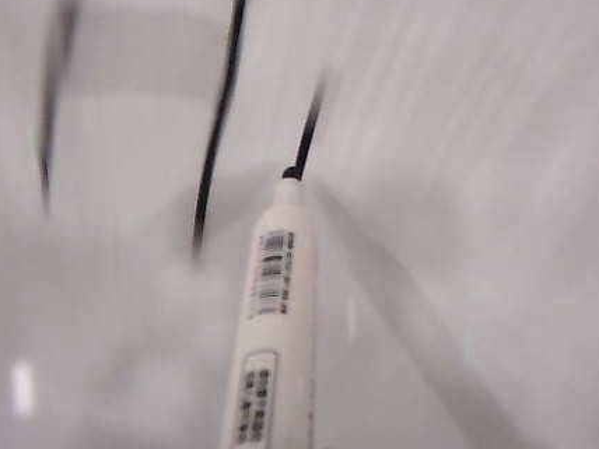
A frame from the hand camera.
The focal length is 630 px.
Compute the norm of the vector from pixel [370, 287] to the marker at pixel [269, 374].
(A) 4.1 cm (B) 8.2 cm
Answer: B
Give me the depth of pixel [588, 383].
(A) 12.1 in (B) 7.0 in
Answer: B
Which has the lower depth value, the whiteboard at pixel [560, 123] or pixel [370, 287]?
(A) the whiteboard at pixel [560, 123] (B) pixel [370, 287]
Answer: A
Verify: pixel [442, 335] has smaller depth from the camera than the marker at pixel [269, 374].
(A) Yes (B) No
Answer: B
